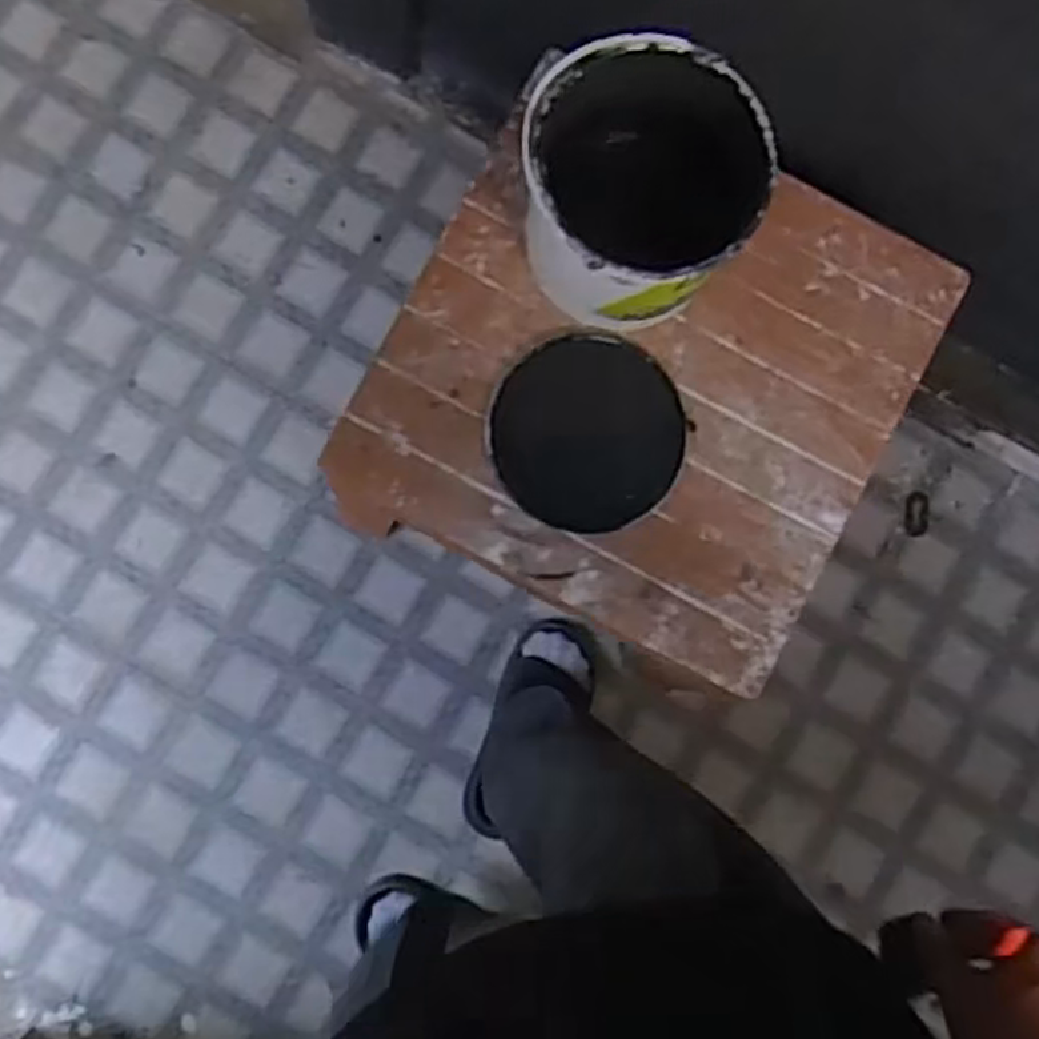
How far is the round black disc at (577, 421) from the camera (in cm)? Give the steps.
Opposite edges: (485, 425), (692, 425)
Actual size ≈ 18.7 cm
Size in the image = 692 - 485 = 207 px
Focal length ≈ 1060 px
Depth = focal length * actual size / size in the image = 1060 * 18.7 / 207 = 95.8 cm
